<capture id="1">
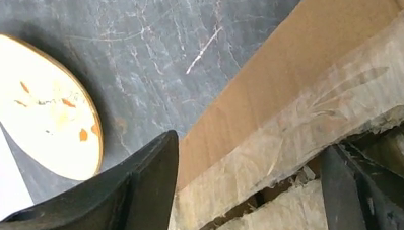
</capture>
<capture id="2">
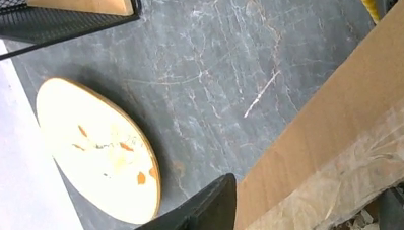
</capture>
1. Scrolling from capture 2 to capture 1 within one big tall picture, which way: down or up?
down
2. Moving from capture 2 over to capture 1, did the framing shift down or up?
down
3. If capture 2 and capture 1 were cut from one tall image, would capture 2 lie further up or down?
up
